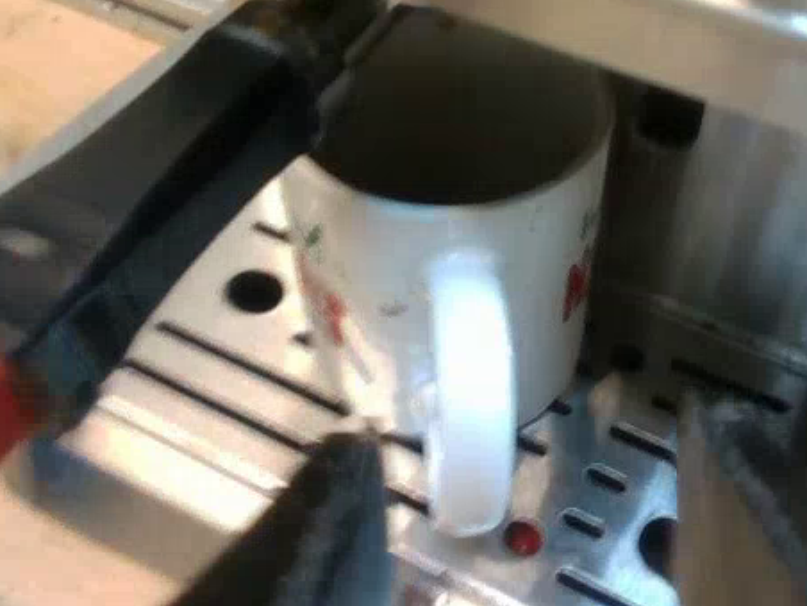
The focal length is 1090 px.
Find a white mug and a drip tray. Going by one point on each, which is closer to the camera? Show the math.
White mug: pixel (443, 210), depth ≈ 24.8 cm
Drip tray: pixel (197, 429), depth ≈ 32.6 cm
Compare the depths: 24.8 < 32.6
Closer: white mug
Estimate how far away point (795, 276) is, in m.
0.330
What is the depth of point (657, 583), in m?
0.298
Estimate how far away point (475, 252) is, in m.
0.257
